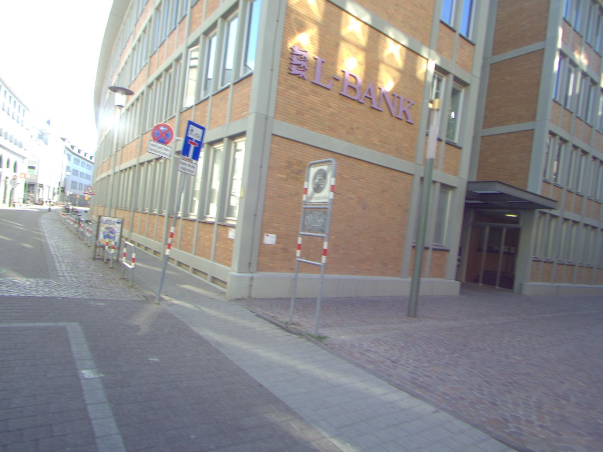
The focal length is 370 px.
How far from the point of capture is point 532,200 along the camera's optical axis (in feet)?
44.1

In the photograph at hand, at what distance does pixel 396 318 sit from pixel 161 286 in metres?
5.08

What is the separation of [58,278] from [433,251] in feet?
33.0

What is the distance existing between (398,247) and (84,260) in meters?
8.88

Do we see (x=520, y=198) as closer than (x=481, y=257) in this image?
Yes

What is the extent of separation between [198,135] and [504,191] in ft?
32.6

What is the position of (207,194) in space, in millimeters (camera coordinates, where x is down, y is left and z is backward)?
(-792, 2490, -9777)

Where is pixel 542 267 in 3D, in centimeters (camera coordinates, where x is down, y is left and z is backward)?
(174, -1025, -1630)

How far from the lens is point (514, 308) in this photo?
36.6ft

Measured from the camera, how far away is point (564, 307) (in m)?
12.9

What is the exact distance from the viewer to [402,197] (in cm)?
1073

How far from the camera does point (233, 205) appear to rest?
870cm

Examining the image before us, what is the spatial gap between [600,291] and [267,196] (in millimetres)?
20595

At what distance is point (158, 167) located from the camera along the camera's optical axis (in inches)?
545

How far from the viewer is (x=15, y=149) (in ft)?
186

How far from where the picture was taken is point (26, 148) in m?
62.3

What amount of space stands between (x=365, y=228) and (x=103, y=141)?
28.2m

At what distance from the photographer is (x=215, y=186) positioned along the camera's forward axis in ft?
30.9

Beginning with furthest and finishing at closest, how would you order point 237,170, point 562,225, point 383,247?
point 562,225 → point 383,247 → point 237,170

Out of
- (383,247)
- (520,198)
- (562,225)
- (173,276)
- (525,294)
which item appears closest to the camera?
(173,276)

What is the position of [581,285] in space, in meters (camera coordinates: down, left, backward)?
(2.80, -13.68, -18.81)

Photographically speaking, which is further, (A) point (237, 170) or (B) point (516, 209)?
(B) point (516, 209)

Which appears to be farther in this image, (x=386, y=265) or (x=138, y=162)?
(x=138, y=162)
